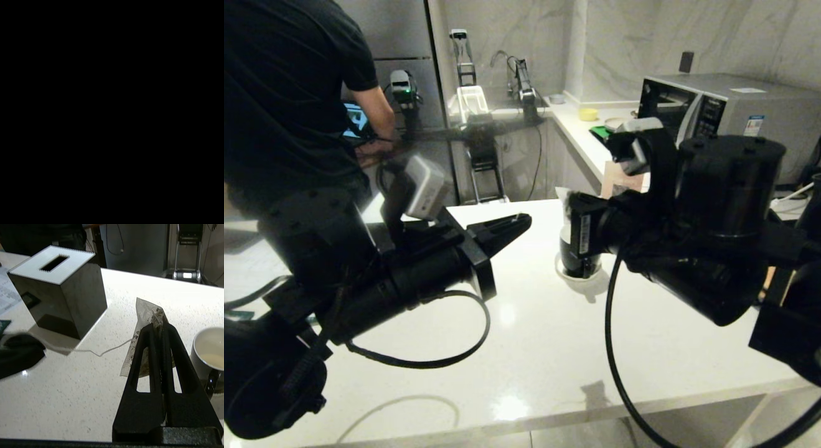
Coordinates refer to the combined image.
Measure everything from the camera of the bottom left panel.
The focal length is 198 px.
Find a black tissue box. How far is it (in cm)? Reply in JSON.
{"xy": [60, 289], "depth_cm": 36.4}
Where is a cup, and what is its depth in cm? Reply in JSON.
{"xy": [221, 355], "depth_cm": 33.5}
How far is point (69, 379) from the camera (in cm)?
40.4
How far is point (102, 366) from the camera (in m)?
0.42
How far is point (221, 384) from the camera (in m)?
0.32
